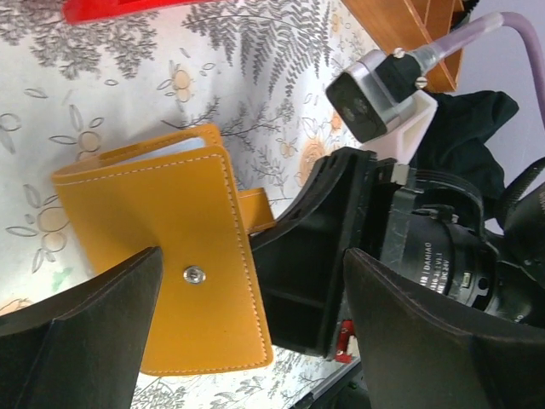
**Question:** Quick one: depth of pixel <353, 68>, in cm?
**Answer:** The camera sees pixel <353, 68> at a depth of 18.8 cm.

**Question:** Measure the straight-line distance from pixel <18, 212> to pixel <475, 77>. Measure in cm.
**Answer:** The direct distance between pixel <18, 212> and pixel <475, 77> works out to 67.7 cm.

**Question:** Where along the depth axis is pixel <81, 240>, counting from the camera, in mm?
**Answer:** In this image, the depth of pixel <81, 240> is roughly 144 mm.

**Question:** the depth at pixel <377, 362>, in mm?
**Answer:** Measured from the camera, pixel <377, 362> is 109 mm away.

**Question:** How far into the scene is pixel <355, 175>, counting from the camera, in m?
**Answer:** The z-distance from the camera to pixel <355, 175> is 0.169 m.

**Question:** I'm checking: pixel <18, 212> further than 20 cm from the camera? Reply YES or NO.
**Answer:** NO

